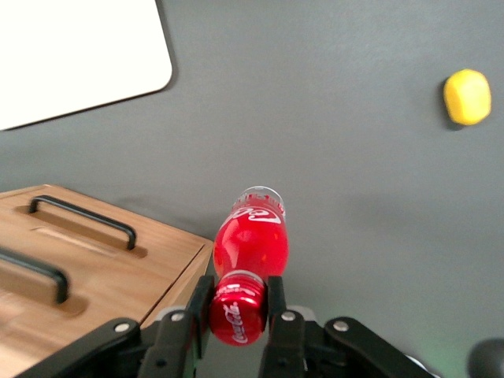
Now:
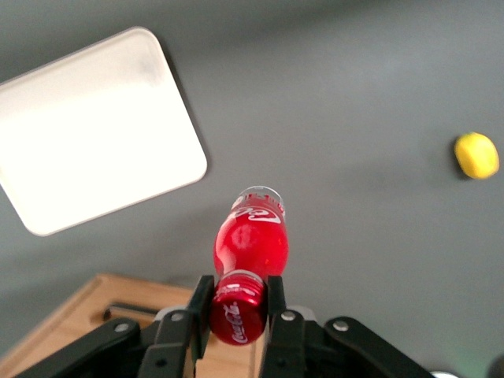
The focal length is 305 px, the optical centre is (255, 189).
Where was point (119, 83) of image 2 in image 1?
out of view
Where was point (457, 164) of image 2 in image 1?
[445, 110]
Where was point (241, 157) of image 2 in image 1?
[210, 70]
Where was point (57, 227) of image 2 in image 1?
[11, 123]
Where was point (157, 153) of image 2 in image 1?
[123, 54]
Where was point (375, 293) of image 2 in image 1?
[338, 250]
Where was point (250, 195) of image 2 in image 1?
moved
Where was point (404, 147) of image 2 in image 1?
[388, 83]
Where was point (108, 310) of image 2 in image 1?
[35, 201]
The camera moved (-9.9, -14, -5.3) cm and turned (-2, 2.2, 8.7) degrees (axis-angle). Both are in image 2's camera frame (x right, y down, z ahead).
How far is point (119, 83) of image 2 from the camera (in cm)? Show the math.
Same point in image 1: out of view, so can't triangulate
Depth ≈ 51.1 cm
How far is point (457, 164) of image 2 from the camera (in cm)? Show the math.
Same point in image 1: (445, 110)
Lens distortion: small
With the camera's turn undone = (445, 110) rotated by (2, -2.2, -8.7) degrees = (417, 74)
Shift in y = 74 - 164 = -90 px
Pixels from centre = 74 - 189 = -115 px
Depth = (focal length · move down - pixels from centre · move ahead) / shift = (305 · (-14) - (-115) · (-5.3)) / (-90) = (-4270 - 609.5) / (-90) = -4879.5 / (-90) = 54.2 cm
